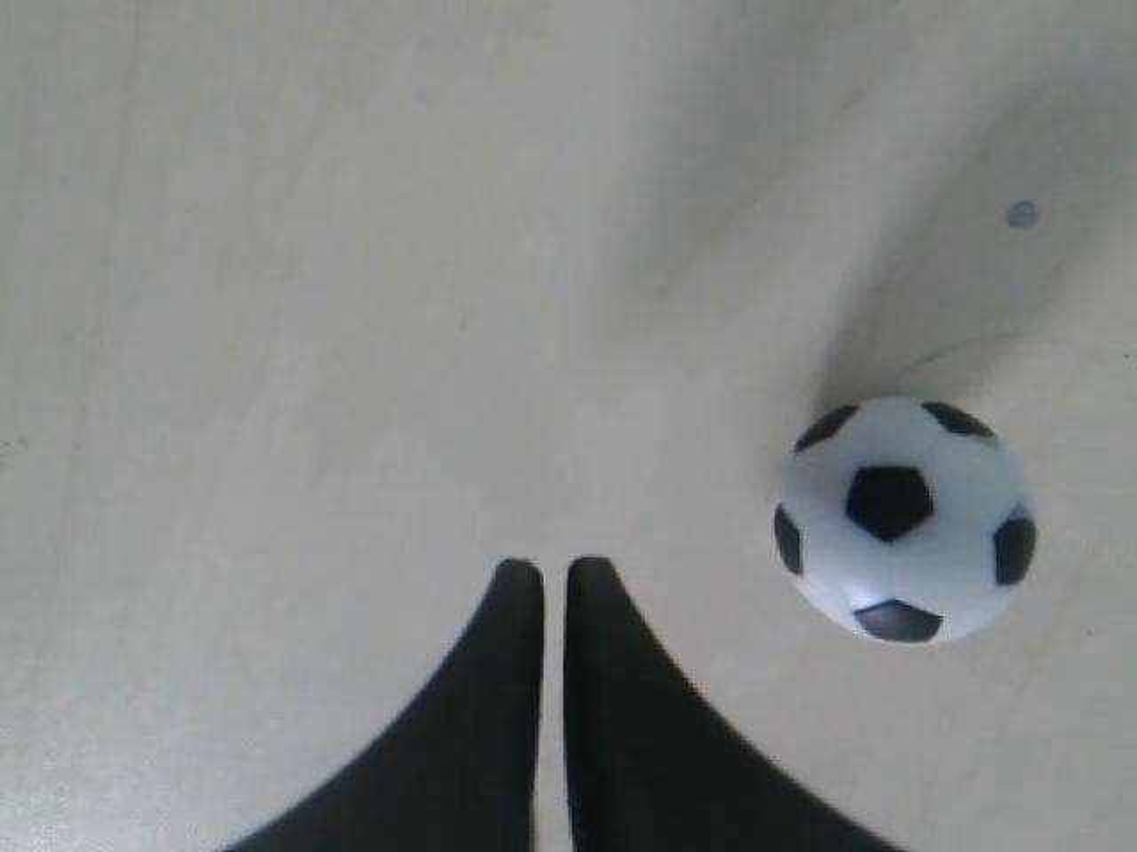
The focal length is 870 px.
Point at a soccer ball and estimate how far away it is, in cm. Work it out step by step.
Position in the image: (906, 533)
Edges: (877, 637), (936, 401)
Apparent size = √((936 - 877)² + (637 - 401)²) = 243 px
Real size ≈ 3.3 cm
Distance = focal length · real size / apparent size = 870 · 3.3 / 243 = 11.8 cm
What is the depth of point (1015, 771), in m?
0.190
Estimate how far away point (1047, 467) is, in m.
0.155
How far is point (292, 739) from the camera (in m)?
0.152
